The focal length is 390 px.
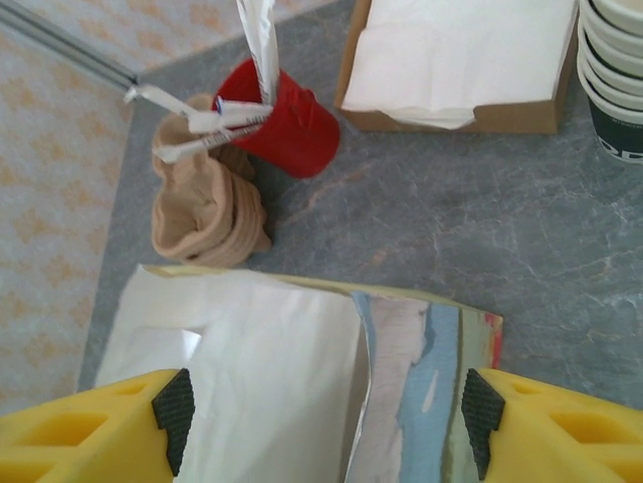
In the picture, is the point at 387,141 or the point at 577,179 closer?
the point at 577,179

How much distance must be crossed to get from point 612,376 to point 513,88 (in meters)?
0.235

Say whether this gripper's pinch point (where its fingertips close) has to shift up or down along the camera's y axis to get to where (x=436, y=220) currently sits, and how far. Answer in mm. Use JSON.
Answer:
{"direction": "up", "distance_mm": 52}

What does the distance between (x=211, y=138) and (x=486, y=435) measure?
0.349 metres

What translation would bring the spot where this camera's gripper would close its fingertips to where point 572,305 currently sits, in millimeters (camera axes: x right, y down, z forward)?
(196, 18, 217)

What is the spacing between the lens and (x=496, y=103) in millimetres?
317

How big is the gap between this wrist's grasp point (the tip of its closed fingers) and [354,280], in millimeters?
328

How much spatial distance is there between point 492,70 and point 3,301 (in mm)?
790

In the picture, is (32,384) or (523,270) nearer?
(523,270)

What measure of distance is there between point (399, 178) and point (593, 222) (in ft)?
0.586

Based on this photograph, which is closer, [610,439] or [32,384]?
[610,439]

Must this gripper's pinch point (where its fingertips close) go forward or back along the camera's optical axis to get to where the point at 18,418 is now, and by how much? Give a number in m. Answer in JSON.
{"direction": "back", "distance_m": 0.025}

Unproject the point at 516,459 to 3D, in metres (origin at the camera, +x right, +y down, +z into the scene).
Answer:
(0.034, 0.040, 0.070)

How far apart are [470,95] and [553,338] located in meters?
0.216

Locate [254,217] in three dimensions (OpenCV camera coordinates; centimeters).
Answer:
(-7.7, -2.2, 43.0)

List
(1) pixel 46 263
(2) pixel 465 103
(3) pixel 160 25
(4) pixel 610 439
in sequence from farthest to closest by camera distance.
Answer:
(1) pixel 46 263
(3) pixel 160 25
(2) pixel 465 103
(4) pixel 610 439

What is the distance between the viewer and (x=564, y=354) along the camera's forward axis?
1.006 feet

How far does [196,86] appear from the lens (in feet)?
2.148

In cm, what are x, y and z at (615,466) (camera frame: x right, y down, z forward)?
(4.3, 3.4, 5.7)

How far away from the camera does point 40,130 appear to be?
0.693 meters

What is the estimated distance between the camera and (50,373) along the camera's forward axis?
707 millimetres

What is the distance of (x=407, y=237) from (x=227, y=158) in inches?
9.09

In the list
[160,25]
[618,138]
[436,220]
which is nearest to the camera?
[618,138]

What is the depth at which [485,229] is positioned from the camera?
358mm

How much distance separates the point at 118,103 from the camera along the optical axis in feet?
2.651

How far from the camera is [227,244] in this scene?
1.343ft

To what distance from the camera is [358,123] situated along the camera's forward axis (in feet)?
1.421
